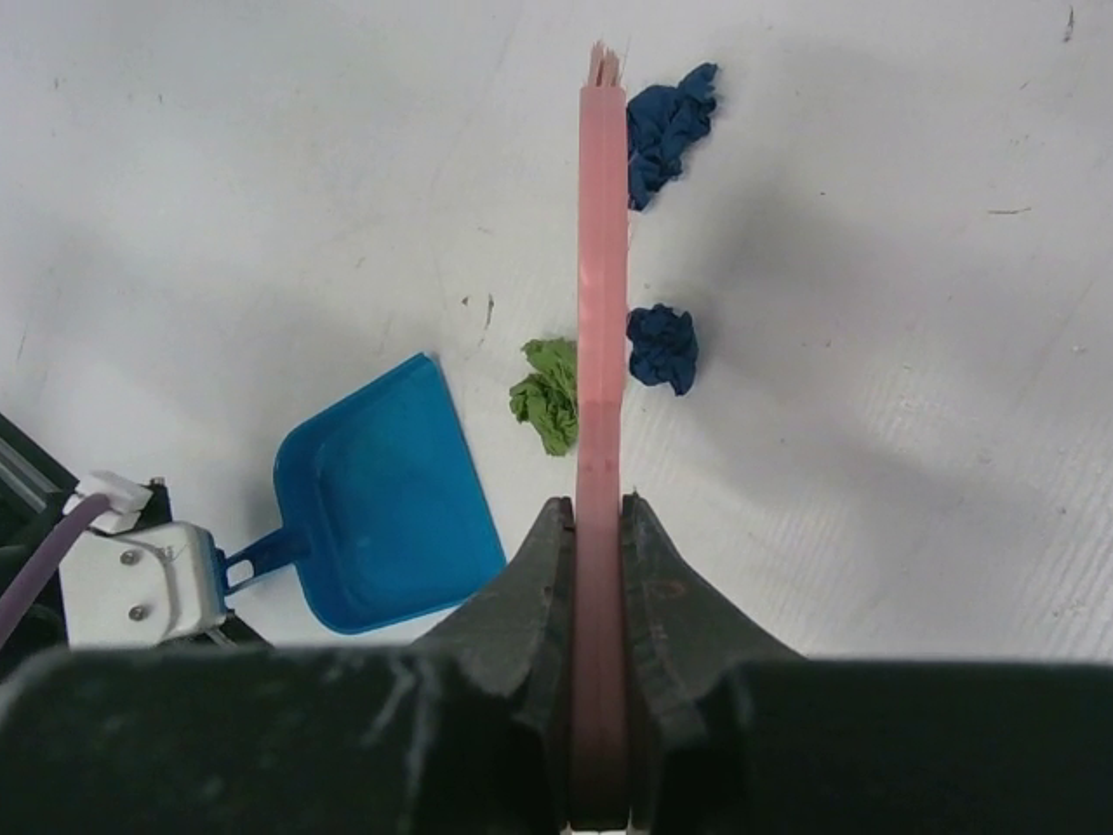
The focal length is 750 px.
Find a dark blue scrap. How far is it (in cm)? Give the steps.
Location: (659, 329)
Endpoints: (663, 305), (663, 381)
Apparent size = 381 - 305 = 76 px
True size ~ 3.2 cm
Distance from the camera = focal length * true size / apparent size = 750 * 3.2 / 76 = 31.6 cm
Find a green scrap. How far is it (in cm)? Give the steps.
Location: (543, 395)
Endpoints: (542, 341), (545, 449)
Apparent size = sqrt((545 - 542)**2 + (449 - 341)**2) = 108 px
True size ~ 5.0 cm
Distance from the camera = focal length * true size / apparent size = 750 * 5.0 / 108 = 34.7 cm
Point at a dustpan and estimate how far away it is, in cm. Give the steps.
Location: (383, 538)
Endpoints: (313, 418), (384, 625)
Apparent size = sqrt((384 - 313)**2 + (625 - 418)**2) = 219 px
True size ~ 12.0 cm
Distance from the camera = focal length * true size / apparent size = 750 * 12.0 / 219 = 41.1 cm
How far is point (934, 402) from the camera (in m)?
0.282
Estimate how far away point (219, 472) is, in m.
0.464
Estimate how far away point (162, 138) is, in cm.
50.3
